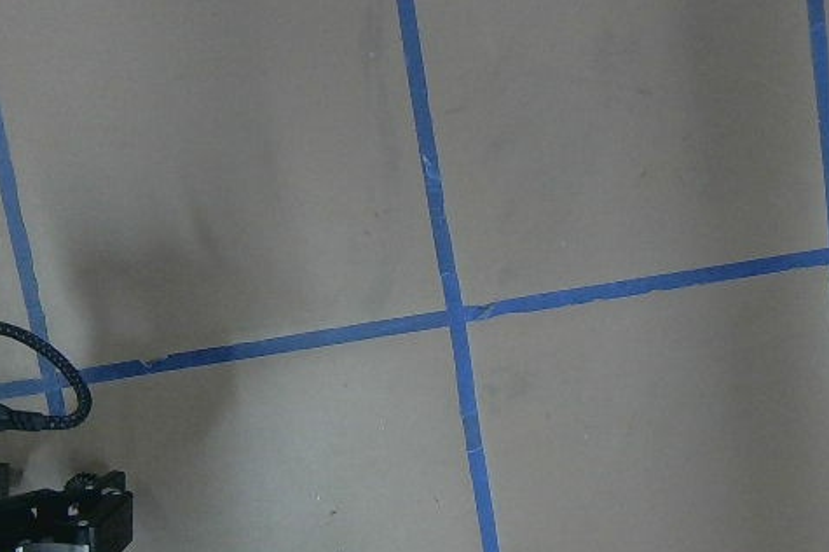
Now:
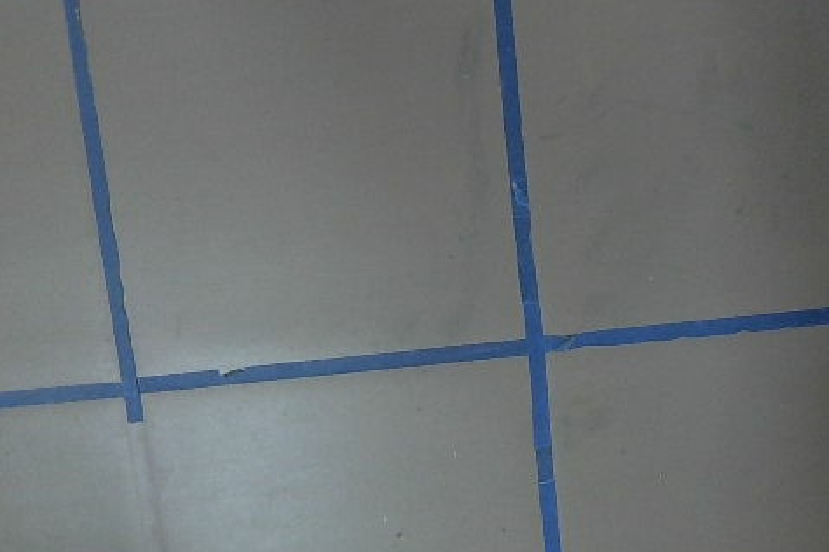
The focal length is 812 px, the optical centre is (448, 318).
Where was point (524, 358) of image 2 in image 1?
[445, 330]
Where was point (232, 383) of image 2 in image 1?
[156, 372]
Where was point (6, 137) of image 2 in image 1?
out of view
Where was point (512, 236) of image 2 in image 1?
[426, 210]
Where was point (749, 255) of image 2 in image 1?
[656, 217]
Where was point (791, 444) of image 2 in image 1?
[707, 397]
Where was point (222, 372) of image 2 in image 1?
[144, 362]
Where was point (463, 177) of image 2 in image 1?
[374, 153]
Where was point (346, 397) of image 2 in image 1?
[271, 379]
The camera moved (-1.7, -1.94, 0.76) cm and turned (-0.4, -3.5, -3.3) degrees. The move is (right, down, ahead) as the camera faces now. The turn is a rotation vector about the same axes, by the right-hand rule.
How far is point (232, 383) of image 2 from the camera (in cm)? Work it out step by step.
Same point in image 1: (156, 372)
Lens distortion: small
Corrected for the turn = (156, 372) rotated by (0.4, 3.5, 3.3) degrees = (209, 350)
Disparity in y = 350 - 383 = -33 px
Pixels from centre = 350 - 318 = 32 px
Depth = (focal length * move down - pixels from centre * move ahead) / disparity = (812 * (-1.94) - 32 * 0.76) / (-33) = (-1575.28 - 24.32) / (-33) = -1599.6 / (-33) = 48.5 cm
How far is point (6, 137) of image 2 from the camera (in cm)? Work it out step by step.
Same point in image 1: out of view, so can't triangulate
Depth by eye: about 47.1 cm
